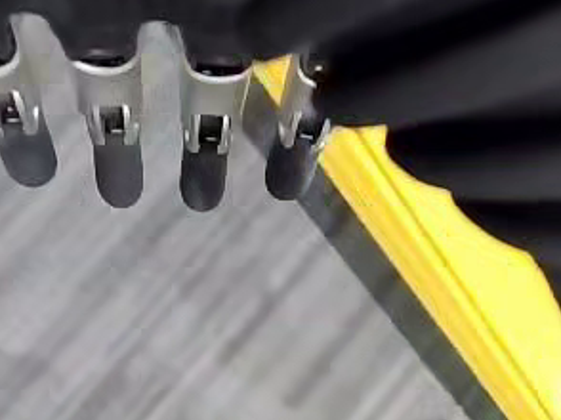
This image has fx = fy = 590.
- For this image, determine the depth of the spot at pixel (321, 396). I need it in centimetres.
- 77 centimetres
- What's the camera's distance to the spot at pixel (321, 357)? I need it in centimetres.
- 77 centimetres
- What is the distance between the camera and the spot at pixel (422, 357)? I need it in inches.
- 34 inches
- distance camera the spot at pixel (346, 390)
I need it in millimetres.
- 789 millimetres
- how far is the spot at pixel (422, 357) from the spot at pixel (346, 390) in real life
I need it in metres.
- 0.13 metres
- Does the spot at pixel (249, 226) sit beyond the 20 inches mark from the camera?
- Yep
